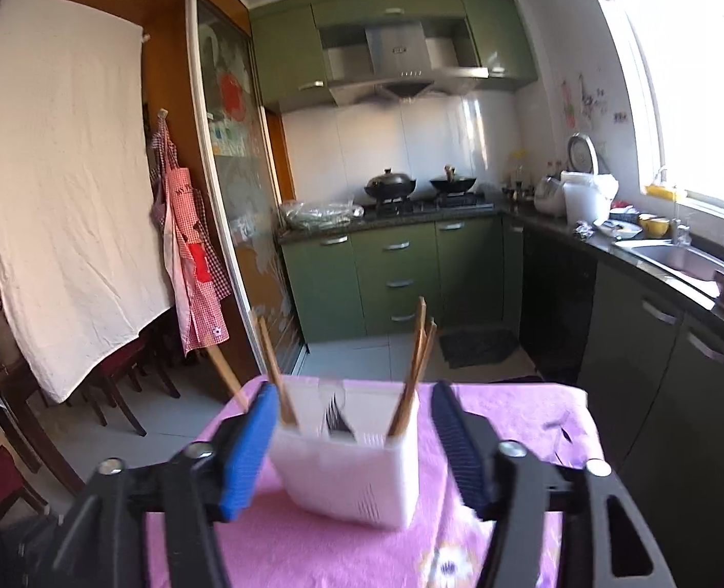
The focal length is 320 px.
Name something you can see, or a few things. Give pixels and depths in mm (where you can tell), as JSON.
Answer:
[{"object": "chopsticks", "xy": [417, 368], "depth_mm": 238}, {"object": "holder", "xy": [353, 471], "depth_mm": 228}, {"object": "sink counter", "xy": [686, 261]}]

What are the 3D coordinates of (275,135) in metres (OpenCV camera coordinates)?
(-0.565, -1.062, 1.862)

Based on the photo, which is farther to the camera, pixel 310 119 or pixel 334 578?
pixel 310 119

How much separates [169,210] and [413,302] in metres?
1.392

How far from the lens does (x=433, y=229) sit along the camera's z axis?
5.552 ft

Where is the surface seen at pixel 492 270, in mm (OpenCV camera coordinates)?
(771, -143, 1758)

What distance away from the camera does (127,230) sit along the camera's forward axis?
94.4 centimetres

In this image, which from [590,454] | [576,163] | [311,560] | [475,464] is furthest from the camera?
[576,163]

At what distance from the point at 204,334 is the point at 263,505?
41.38 inches

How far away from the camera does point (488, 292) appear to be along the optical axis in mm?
1818

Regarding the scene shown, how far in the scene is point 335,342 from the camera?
201.9 centimetres

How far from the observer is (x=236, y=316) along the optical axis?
1280 millimetres

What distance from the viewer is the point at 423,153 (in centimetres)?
202.6

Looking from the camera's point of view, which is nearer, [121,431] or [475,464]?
[475,464]

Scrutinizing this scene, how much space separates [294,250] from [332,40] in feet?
4.853

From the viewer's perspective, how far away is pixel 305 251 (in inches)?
69.77

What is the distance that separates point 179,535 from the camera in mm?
42

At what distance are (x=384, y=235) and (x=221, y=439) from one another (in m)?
1.688
